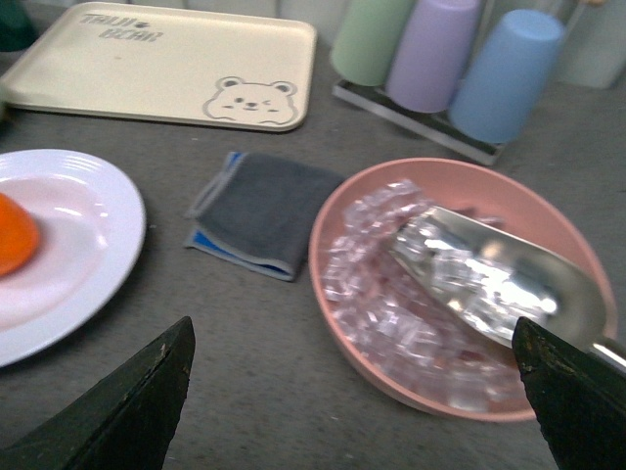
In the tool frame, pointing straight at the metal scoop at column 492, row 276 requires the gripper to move down.
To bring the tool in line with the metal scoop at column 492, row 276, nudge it right.
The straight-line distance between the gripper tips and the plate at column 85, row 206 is 36.2 centimeters.
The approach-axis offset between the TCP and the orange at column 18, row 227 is 21.1 centimeters.
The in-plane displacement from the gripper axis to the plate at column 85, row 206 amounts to 23.0 centimeters to the left and 9.0 centimeters down.
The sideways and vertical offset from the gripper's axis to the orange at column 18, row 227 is 25.9 centimeters to the left and 8.5 centimeters down.
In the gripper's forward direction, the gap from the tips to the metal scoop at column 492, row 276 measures 14.7 centimeters.
